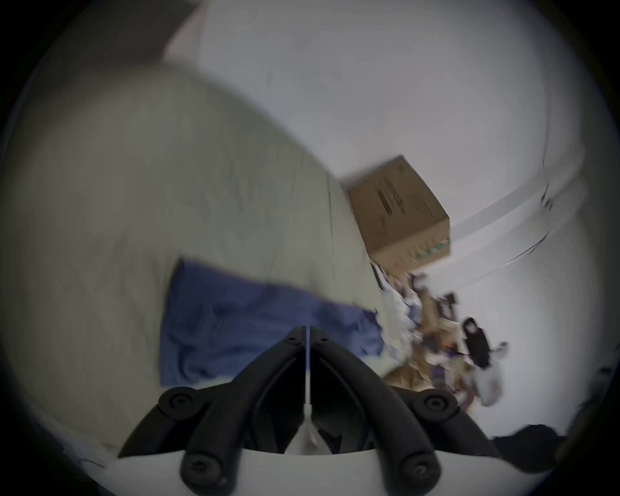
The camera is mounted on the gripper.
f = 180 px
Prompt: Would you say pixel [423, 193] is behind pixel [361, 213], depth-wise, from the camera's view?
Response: nope

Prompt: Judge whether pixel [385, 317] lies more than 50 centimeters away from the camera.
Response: yep

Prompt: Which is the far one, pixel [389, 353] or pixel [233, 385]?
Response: I think pixel [389, 353].

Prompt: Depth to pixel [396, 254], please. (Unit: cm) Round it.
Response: It's 101 centimeters away.

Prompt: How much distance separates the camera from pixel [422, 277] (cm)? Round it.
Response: I'd say 273 centimeters.

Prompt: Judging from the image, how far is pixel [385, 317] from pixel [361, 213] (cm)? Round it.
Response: ~64 centimeters

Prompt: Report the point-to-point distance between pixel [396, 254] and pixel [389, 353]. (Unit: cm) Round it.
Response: roughly 56 centimeters

